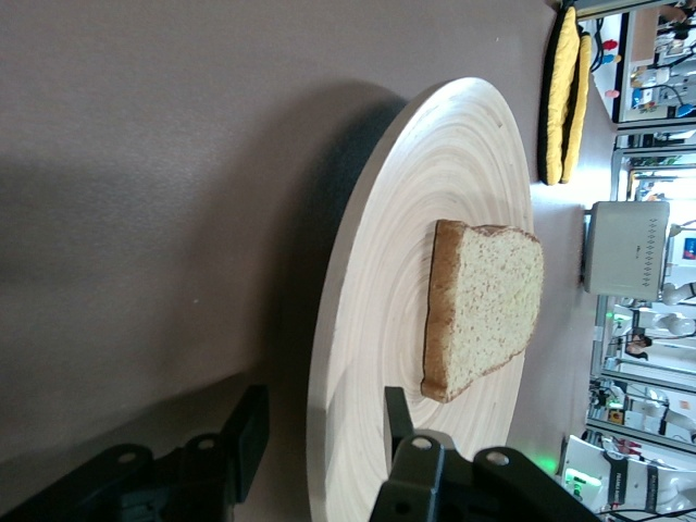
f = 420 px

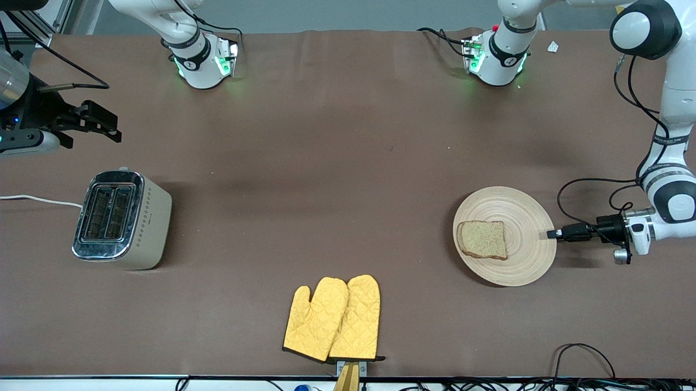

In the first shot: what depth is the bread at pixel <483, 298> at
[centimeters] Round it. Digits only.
29

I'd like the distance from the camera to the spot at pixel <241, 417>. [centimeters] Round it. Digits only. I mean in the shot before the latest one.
13

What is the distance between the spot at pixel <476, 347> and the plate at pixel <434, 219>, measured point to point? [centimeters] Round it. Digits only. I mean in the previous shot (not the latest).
10

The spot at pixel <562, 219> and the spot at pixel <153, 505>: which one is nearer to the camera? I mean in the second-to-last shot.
spot at pixel <153, 505>

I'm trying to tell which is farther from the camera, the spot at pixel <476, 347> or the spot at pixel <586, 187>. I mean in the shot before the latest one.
spot at pixel <586, 187>

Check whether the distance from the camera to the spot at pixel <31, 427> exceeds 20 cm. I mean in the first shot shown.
no

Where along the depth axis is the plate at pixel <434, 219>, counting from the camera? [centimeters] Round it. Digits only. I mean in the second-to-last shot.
26

